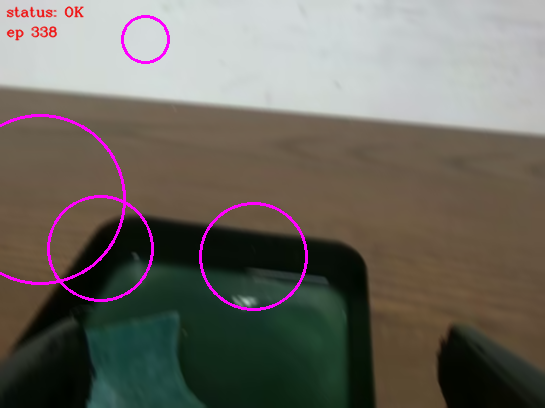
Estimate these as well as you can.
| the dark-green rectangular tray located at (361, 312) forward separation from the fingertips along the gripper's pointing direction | 153 mm |
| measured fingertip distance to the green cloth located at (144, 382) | 171 mm |
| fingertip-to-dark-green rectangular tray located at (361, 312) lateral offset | 61 mm to the right |
